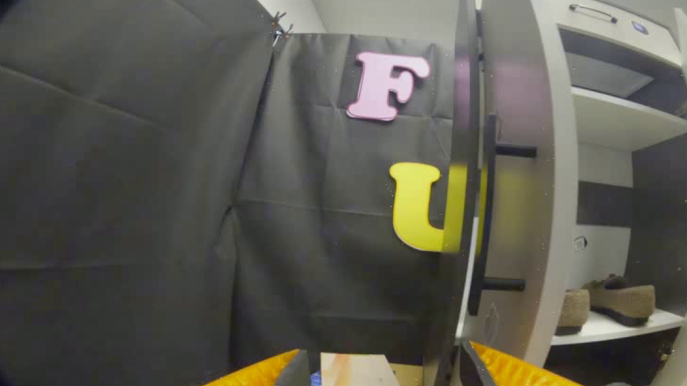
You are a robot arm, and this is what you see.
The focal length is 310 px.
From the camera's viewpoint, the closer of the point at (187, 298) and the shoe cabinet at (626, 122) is the shoe cabinet at (626, 122).
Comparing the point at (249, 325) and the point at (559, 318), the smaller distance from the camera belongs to the point at (559, 318).
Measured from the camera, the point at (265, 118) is 120.2 cm away.
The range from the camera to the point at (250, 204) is 111.8 cm.
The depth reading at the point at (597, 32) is 39.8 cm.
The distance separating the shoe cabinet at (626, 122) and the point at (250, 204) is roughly 122.6 cm.
